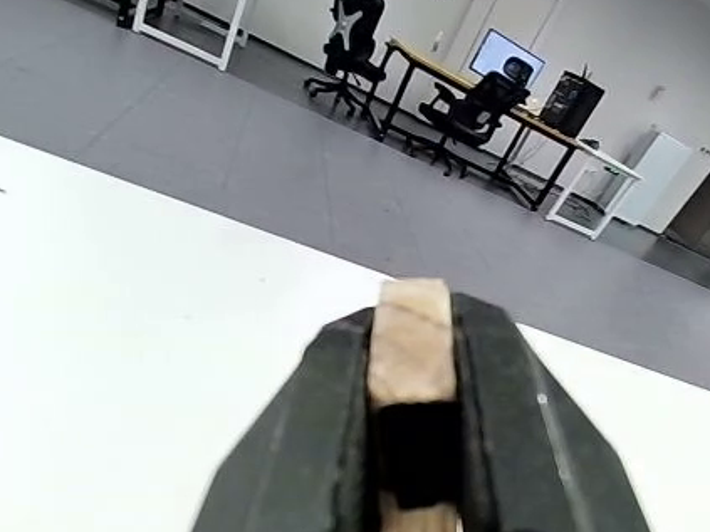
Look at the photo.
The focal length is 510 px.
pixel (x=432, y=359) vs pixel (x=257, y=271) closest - pixel (x=432, y=359)
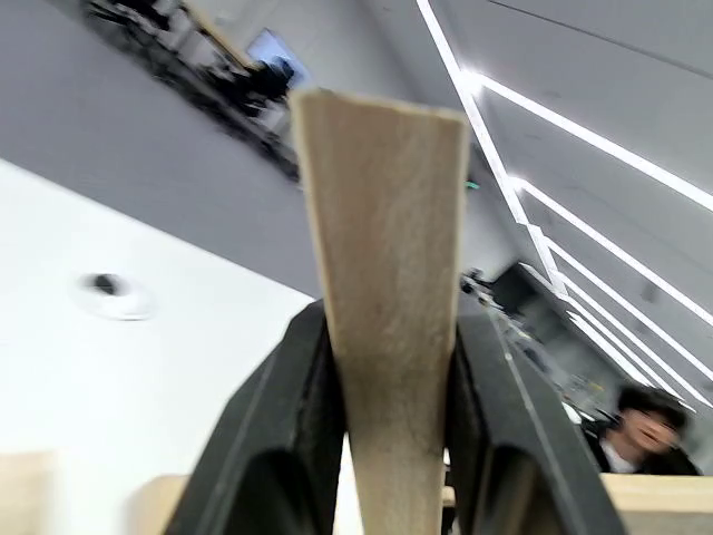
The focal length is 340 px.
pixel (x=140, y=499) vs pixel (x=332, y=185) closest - pixel (x=332, y=185)
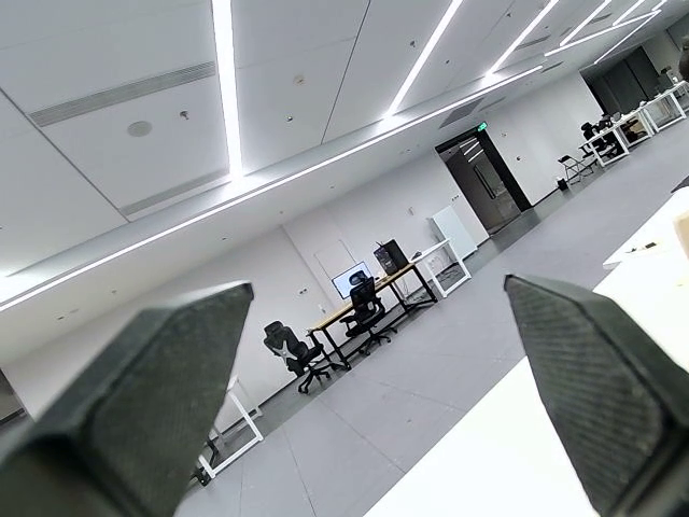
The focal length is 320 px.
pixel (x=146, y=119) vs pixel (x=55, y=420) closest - pixel (x=55, y=420)
